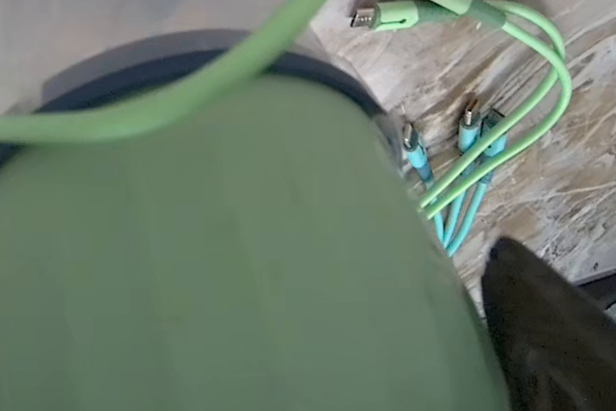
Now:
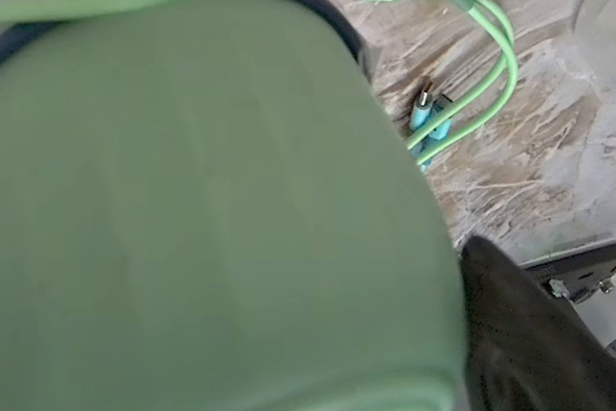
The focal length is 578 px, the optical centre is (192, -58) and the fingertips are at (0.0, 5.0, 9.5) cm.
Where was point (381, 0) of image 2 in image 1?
[399, 27]
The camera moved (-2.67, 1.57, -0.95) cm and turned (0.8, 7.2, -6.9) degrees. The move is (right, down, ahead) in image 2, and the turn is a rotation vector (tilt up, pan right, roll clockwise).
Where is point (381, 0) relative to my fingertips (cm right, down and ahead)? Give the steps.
Same point in image 1: (399, 27)
Lens distortion: small
With the camera's turn undone = (399, 27) rotated by (-0.8, -7.2, 6.9) degrees = (309, 51)
Parallax in x = 309 - 381 = -72 px
Pixels from centre = 309 - 192 = 117 px
Depth = (focal length · move right - pixels from centre · move ahead) / parallax = (578 · (-2.67) - 117 · (-0.95)) / (-72) = (-1543.26 - (-111.15)) / (-72) = -1432.11 / (-72) = 19.9 cm
Right of the camera ≈ 6.5 cm
Down from the camera ≈ 1.8 cm
Offset = (right, down, depth) - fingertips = (6.5, 1.8, 19.9) - (0.0, 5.0, 9.5) = (6.5, -3.2, 10.4) cm
Would closing now pinch that exact spot? no
